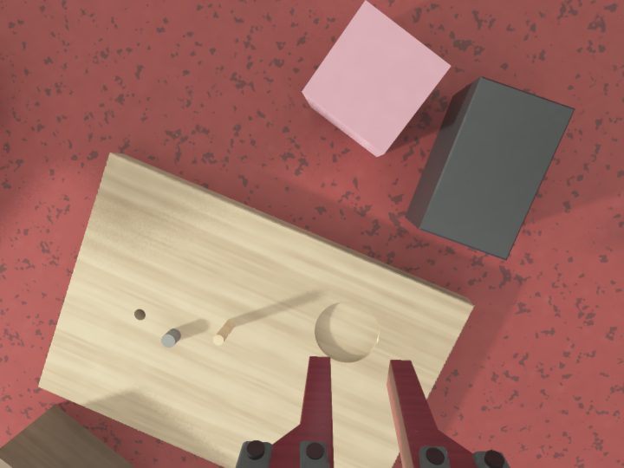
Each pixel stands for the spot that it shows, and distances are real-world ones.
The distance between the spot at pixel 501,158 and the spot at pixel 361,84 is 5 centimetres.
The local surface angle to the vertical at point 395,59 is 90°.
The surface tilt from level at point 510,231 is 0°.
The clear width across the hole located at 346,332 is 3 centimetres.
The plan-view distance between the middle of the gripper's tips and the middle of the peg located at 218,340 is 6 centimetres.
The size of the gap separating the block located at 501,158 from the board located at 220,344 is 2 centimetres.
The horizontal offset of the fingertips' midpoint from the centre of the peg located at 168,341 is 8 centimetres.
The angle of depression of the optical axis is 80°.
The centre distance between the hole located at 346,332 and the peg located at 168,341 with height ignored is 8 centimetres.
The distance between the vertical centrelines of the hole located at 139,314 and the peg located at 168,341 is 2 centimetres.
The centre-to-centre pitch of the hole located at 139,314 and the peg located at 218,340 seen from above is 4 centimetres.
